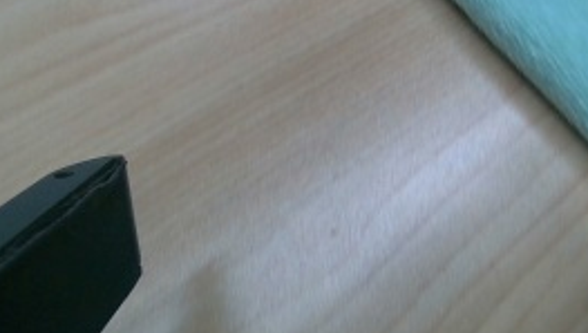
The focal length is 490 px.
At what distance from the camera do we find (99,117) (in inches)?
5.74

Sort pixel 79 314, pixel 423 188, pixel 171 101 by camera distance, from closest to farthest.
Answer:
pixel 79 314, pixel 423 188, pixel 171 101

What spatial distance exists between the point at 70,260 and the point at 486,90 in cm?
11.5

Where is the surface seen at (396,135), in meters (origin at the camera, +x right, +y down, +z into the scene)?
(0.029, -0.009, 0.134)

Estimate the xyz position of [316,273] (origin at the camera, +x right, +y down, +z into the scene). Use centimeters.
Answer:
(0.6, 2.6, 11.9)

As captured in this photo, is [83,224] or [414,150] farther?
[414,150]

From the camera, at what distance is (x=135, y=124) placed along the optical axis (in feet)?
0.471

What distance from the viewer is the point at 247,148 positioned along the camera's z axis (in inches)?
5.37

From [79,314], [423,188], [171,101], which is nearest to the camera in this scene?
[79,314]

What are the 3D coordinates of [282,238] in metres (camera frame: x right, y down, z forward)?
(-0.003, 0.018, 0.124)

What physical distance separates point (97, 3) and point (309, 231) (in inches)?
4.16

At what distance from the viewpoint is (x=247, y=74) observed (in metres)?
0.148

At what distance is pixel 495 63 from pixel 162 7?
0.350 feet

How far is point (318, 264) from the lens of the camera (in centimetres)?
12.0

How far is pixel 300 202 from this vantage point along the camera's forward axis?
0.128 meters

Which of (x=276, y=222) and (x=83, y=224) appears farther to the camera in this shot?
(x=276, y=222)

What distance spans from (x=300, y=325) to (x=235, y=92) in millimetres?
69

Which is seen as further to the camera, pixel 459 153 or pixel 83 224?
pixel 459 153

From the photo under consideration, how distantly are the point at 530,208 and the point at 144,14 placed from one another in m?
0.131

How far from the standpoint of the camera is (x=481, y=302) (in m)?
0.112

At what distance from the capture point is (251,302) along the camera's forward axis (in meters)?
0.118

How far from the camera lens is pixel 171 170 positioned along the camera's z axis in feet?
0.445

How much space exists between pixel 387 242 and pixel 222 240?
4.2 cm
